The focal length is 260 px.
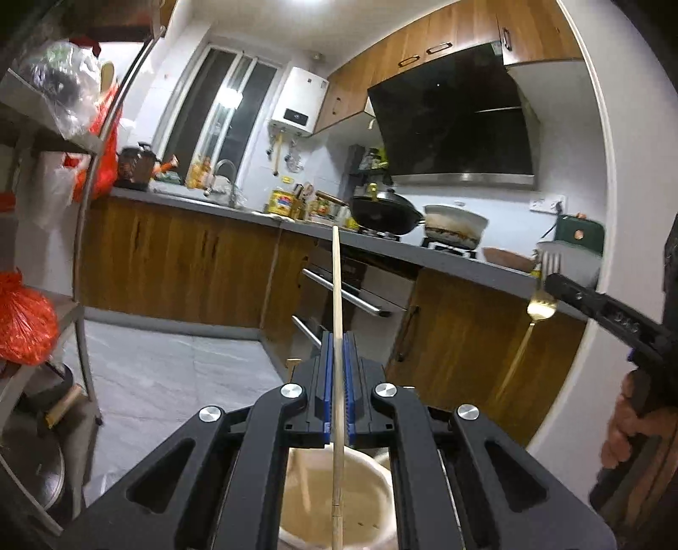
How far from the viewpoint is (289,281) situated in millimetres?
1305

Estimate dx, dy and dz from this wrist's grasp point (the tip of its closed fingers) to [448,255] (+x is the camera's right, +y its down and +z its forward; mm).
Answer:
(242, -82, 389)

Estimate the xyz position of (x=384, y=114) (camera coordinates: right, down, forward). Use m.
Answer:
(0.277, -0.920, 1.243)

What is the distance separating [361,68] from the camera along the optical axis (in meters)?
1.35

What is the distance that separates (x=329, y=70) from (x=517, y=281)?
2.37 m

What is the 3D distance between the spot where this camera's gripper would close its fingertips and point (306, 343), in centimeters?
97.7

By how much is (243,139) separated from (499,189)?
188.6cm

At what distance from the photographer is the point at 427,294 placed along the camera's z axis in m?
0.59

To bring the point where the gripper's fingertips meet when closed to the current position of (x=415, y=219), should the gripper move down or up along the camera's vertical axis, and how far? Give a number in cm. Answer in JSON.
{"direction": "up", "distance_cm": 29.1}

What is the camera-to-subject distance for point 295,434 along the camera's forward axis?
0.07 meters

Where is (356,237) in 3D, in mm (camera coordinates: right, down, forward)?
(65, -126, 821)

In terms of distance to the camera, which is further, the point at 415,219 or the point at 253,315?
the point at 253,315

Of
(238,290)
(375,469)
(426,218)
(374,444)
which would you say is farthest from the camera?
(238,290)

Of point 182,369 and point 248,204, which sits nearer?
point 182,369

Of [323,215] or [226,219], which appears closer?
[226,219]

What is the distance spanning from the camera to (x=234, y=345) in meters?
1.46

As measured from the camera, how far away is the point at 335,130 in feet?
5.42

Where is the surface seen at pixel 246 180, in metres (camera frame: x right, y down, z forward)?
(-0.688, -0.758, 1.842)

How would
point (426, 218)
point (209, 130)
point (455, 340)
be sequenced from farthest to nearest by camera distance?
point (209, 130)
point (426, 218)
point (455, 340)

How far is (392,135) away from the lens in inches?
50.92

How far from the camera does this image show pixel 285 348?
124.1cm

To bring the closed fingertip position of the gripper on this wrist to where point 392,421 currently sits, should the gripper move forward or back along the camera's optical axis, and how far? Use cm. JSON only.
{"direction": "back", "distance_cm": 6.0}

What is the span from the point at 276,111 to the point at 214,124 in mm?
544

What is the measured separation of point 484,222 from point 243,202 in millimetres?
1615

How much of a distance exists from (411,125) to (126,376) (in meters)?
1.83

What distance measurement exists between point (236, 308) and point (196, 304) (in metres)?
0.25

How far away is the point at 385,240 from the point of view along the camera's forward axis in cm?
70.0
